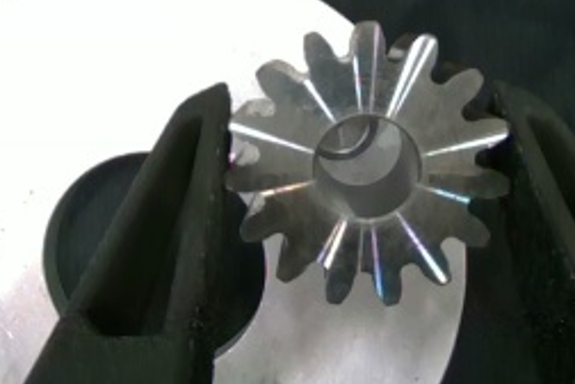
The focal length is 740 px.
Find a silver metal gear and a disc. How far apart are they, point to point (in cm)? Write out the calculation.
Silver metal gear: pixel (357, 174), depth ≈ 10.6 cm
Disc: pixel (53, 83), depth ≈ 16.0 cm
Gap across the image ≈ 6.3 cm
Depth gap = 16.0 - 10.6 = 5.4 cm
Total distance = sqrt(gap across the image^2 + depth gap^2) = sqrt(6.3^2 + 5.4^2) = 8.3 cm
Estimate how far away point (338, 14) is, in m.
0.157
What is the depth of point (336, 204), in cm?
10.7
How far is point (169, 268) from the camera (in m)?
0.096
